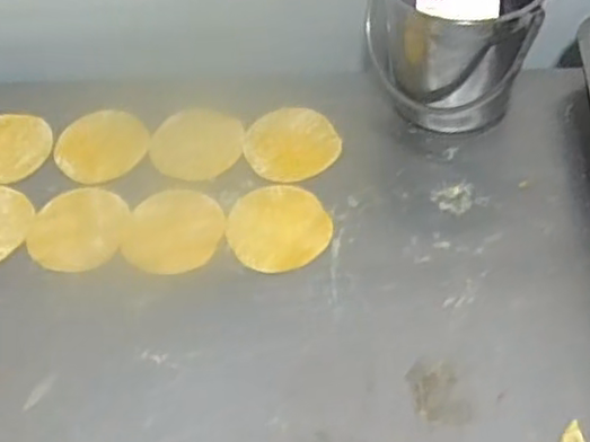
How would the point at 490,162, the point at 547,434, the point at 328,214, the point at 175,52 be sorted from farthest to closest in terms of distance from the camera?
the point at 175,52, the point at 490,162, the point at 328,214, the point at 547,434

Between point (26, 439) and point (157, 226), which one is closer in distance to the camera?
point (26, 439)

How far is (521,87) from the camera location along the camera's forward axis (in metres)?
0.747

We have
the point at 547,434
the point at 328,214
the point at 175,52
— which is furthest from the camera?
the point at 175,52

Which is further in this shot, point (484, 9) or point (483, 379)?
point (484, 9)

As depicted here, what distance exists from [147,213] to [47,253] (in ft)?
0.278

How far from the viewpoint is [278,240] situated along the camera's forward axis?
60.8 centimetres

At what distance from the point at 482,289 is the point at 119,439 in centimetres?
27.9

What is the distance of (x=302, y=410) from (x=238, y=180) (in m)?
0.213

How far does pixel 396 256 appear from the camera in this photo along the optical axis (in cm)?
59.7

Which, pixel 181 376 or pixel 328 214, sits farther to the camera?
pixel 328 214

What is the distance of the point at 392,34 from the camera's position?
63.2 centimetres

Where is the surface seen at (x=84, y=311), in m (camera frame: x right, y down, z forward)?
(-0.159, 0.068, 0.579)

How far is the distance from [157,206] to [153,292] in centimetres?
8.4

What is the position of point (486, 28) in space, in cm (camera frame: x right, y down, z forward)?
(14.5, -14.6, 58.7)

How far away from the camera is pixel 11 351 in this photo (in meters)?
0.564

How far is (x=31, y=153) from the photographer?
678mm

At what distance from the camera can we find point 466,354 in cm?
54.5

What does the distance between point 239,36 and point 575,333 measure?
43.8cm

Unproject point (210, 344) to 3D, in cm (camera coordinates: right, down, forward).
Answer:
(-6.1, 9.0, 56.0)

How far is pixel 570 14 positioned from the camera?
0.722 m

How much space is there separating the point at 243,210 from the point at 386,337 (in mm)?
160

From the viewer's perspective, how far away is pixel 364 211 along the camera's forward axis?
24.63 inches
